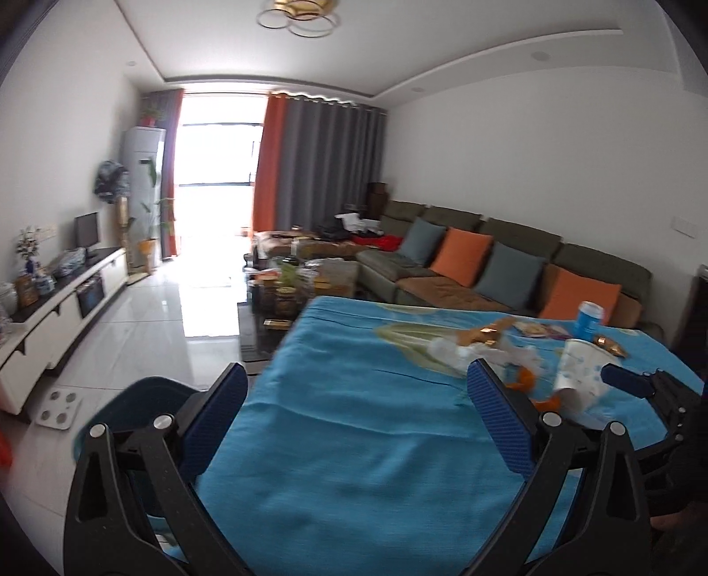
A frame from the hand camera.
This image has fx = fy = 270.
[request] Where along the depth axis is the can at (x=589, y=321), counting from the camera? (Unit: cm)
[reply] That's 38.9 centimeters.
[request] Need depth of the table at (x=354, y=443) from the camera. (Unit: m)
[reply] It's 0.206 meters away.
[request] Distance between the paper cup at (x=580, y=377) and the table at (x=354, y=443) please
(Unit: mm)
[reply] 258 millimeters
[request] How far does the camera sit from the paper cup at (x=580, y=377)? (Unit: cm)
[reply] Roughly 21.9 centimeters.
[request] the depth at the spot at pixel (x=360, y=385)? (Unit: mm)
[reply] Roughly 284 millimeters from the viewpoint.
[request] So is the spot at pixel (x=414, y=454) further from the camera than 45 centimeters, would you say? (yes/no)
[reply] No
